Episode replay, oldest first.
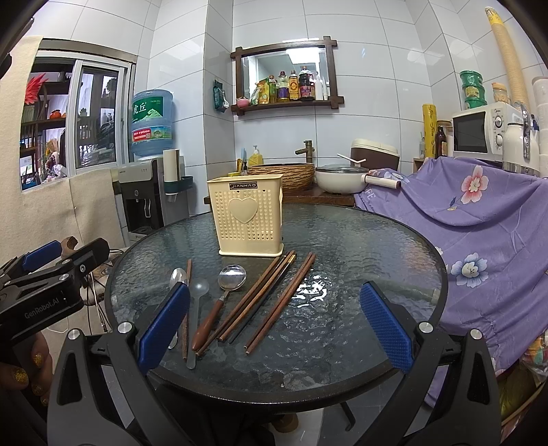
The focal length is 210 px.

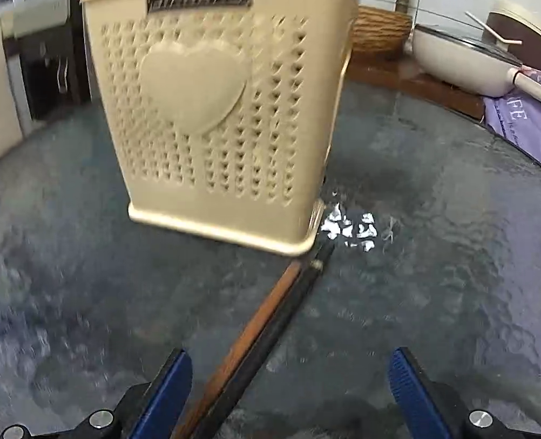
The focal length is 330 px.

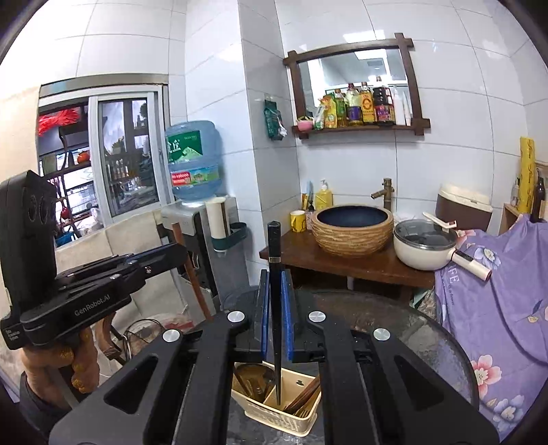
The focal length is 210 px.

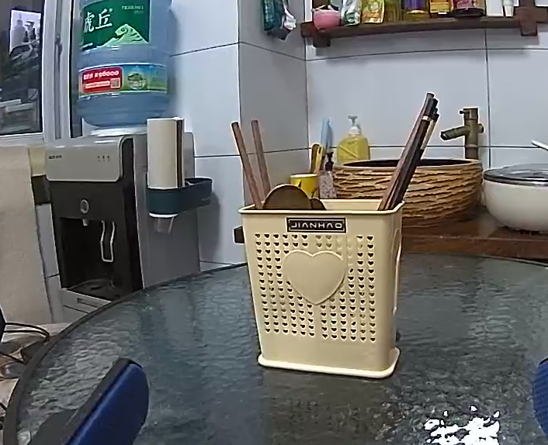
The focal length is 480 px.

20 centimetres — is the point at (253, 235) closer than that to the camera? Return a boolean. False
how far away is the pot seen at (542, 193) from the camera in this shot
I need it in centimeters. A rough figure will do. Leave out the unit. 86
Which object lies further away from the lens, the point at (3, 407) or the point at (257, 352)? point at (3, 407)
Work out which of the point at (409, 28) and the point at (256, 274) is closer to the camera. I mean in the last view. point at (256, 274)
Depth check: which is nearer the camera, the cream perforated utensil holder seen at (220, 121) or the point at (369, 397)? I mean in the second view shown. point at (369, 397)
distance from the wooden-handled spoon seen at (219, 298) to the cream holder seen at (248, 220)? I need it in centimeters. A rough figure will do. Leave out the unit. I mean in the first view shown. 17
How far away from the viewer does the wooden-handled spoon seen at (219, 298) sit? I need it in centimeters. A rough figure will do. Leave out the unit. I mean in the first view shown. 28
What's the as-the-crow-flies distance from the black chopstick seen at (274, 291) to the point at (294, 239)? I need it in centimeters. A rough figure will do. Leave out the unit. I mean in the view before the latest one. 100
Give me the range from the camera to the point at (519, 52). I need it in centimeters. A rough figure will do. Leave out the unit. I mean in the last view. 121
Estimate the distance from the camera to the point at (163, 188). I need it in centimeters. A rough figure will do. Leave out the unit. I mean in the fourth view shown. 111
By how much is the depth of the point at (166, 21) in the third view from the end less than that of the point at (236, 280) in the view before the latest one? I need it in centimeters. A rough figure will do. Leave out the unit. 102
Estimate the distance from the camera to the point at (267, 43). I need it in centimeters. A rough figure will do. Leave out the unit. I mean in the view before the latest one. 90
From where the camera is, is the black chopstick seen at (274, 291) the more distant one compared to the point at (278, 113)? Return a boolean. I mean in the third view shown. False
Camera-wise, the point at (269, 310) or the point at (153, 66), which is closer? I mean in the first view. point at (269, 310)
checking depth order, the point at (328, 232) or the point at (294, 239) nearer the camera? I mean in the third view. point at (328, 232)
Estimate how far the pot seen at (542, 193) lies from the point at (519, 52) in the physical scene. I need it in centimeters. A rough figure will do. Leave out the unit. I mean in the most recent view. 59
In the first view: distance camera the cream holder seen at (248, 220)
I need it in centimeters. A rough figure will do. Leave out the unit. 40
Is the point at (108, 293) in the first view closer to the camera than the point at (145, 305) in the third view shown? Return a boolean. True
